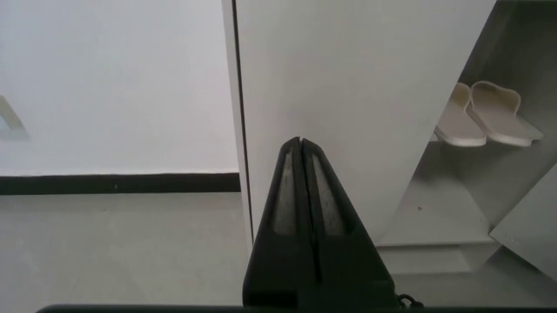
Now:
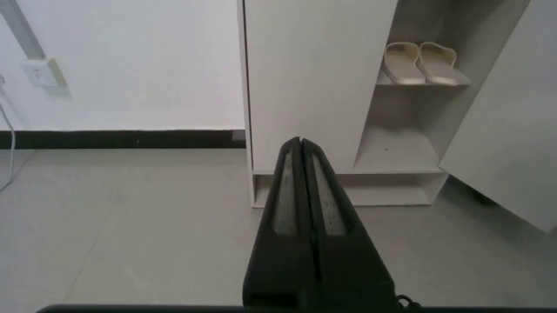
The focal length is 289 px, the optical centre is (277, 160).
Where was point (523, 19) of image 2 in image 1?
out of view
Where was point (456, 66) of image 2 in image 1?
[519, 113]
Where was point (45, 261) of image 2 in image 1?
out of view
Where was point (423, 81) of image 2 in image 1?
[484, 141]
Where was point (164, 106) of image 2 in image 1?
[145, 148]
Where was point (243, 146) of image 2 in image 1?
[238, 189]
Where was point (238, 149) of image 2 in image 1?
[233, 192]
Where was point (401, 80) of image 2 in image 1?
[453, 140]
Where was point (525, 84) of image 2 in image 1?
out of view
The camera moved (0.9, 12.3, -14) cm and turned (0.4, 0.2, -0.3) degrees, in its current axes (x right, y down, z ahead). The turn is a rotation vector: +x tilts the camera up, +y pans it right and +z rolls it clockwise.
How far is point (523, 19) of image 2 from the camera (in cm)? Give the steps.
Match in image 1: out of view, so can't triangulate
Estimated depth ≈ 42.5 cm
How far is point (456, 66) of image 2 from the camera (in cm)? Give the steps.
Match in image 1: (519, 113)
Lens distortion: small
With the camera's turn undone = (519, 113) rotated by (-0.4, -0.2, 0.3) degrees = (517, 116)
Disparity in x = 517 - 456 = 61 px
Pixels from centre = 517 - 277 = 240 px
Depth = (focal length * move right - pixels from centre * move ahead) / disparity = (289 * 0.9 - 240 * (-14)) / 61 = (260.1 - (-3360)) / 61 = 3620.1 / 61 = 59.3 cm
